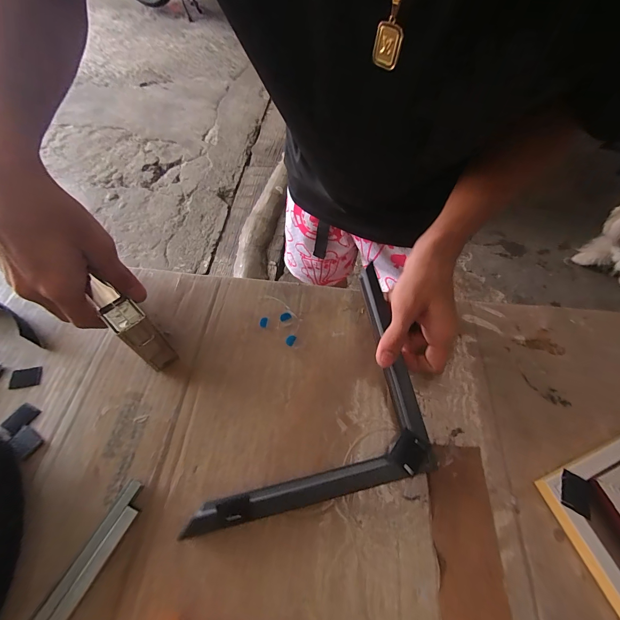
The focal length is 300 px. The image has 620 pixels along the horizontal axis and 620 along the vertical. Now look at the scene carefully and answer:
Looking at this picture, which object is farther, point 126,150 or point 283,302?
point 126,150

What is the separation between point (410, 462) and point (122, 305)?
0.262 metres

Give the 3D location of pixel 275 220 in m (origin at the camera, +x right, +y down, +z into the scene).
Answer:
(-0.171, -0.454, 1.512)

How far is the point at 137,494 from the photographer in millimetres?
249

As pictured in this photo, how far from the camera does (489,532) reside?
0.234m

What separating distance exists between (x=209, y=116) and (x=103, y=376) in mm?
2272

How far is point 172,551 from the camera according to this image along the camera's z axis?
0.236m

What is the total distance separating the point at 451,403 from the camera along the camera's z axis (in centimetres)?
28.6

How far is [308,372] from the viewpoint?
0.303m

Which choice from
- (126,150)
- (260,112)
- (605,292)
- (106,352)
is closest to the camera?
(106,352)

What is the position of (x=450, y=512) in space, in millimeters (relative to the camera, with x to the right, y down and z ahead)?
(112, 160, 241)

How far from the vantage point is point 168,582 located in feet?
0.747

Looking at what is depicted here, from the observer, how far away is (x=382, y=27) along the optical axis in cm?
14.5

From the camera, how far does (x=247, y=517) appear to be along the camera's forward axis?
231 mm

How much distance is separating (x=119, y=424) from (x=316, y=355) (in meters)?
0.185

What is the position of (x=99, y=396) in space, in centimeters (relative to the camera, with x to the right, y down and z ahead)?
(-19.0, 7.7, 28.8)

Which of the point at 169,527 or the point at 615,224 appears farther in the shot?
the point at 615,224

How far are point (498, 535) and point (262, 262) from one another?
124.1 centimetres

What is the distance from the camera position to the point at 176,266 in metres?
1.376

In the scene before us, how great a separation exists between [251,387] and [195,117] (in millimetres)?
2320

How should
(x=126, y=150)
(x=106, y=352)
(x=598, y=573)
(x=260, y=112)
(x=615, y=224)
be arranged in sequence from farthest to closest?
1. (x=260, y=112)
2. (x=126, y=150)
3. (x=615, y=224)
4. (x=106, y=352)
5. (x=598, y=573)

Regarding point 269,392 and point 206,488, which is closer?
point 206,488
